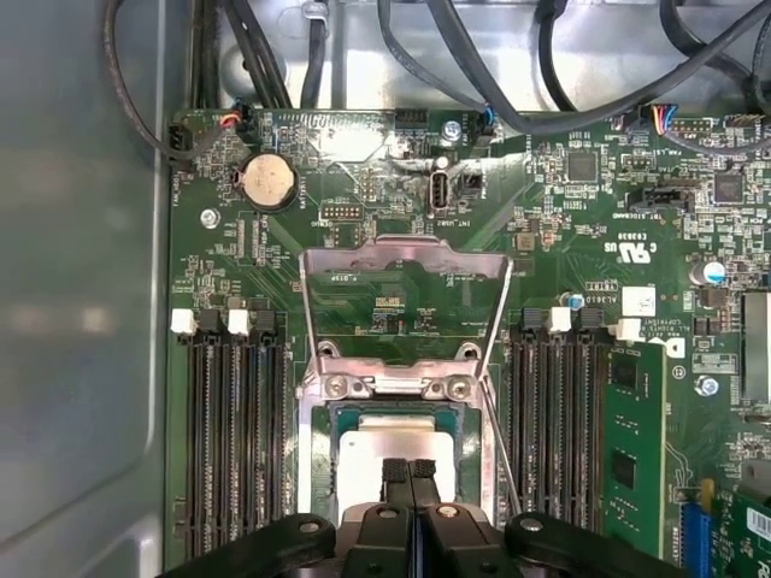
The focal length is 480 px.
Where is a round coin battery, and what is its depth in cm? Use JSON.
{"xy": [269, 181], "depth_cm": 18.1}
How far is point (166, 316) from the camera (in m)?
0.187
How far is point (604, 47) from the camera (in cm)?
20.1
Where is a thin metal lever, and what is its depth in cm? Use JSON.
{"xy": [500, 446], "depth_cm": 18.3}
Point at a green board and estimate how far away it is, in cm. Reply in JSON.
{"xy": [578, 217], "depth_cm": 18.6}
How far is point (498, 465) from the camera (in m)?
0.183
